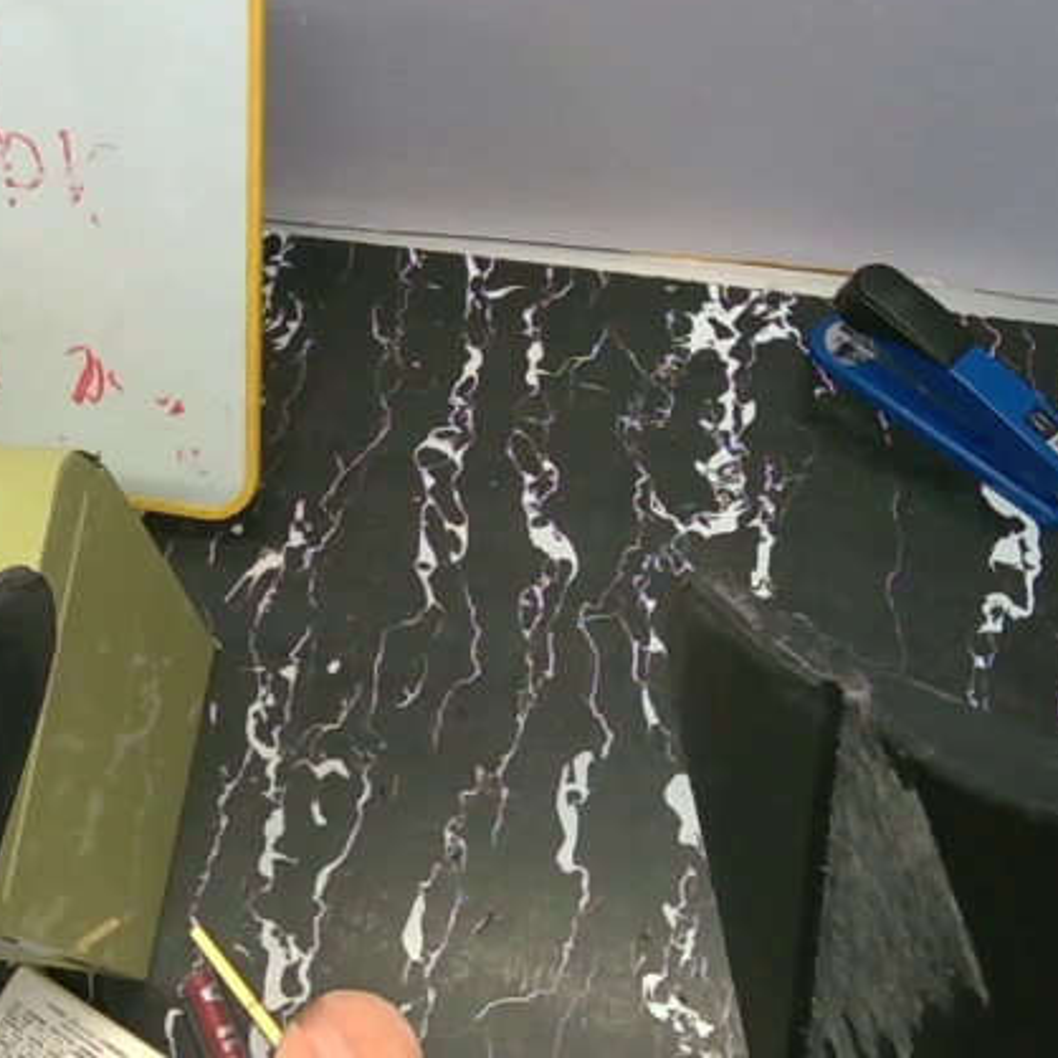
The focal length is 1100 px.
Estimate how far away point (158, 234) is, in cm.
48.7
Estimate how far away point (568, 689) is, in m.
0.505
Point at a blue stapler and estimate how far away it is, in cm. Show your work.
Position in the image: (894, 348)
Opposite edges: (931, 441), (990, 356)
Size in the image = √((990 - 931)² + (441 - 356)²) = 103 px
True size ≈ 5.1 cm
Distance from the camera = focal length × true size / size in the image = 1100 × 5.1 / 103 = 54.5 cm
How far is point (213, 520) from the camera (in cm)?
53.4
